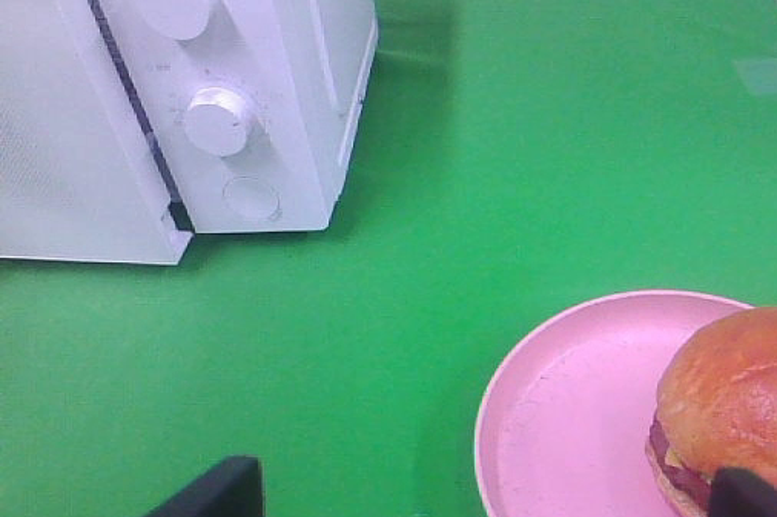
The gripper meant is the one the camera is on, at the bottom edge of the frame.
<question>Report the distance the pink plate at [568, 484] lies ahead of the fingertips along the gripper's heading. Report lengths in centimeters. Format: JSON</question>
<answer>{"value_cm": 22.8}</answer>
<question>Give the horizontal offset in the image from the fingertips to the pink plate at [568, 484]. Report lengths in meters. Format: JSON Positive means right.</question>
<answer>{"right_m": 0.043}</answer>
